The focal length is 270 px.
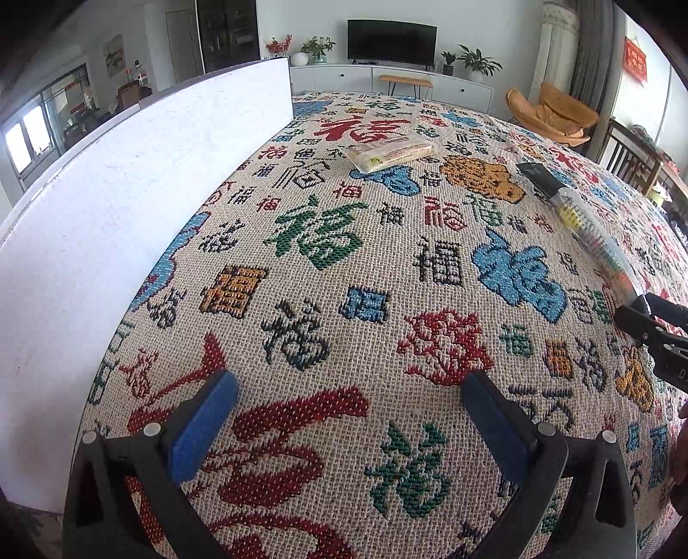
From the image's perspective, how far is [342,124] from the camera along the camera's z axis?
295 millimetres

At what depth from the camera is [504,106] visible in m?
1.77

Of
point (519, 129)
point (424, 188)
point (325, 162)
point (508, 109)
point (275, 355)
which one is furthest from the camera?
point (508, 109)

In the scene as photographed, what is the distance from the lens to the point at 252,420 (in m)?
0.10

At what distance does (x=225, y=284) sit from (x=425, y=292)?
114 millimetres

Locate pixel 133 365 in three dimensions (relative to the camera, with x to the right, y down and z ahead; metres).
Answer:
(-0.122, 0.040, 0.110)

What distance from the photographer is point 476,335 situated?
0.407ft

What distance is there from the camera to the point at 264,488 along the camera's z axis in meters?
0.08

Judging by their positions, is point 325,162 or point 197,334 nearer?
point 197,334

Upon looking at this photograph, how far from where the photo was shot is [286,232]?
0.551 feet

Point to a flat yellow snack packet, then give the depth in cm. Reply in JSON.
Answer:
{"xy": [389, 151], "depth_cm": 21.0}

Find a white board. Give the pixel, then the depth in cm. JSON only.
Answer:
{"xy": [129, 207], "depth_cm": 11.5}

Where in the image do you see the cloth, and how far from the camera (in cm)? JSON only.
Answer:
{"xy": [344, 275], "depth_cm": 14.4}

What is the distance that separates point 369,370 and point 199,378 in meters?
0.08

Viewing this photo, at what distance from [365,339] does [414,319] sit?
2.7cm

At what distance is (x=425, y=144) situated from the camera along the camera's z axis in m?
0.23

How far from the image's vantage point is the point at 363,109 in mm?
353

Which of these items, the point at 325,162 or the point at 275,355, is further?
the point at 325,162

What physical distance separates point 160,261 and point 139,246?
0.076 feet

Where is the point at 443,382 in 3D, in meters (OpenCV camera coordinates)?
(0.044, 0.039, 0.110)
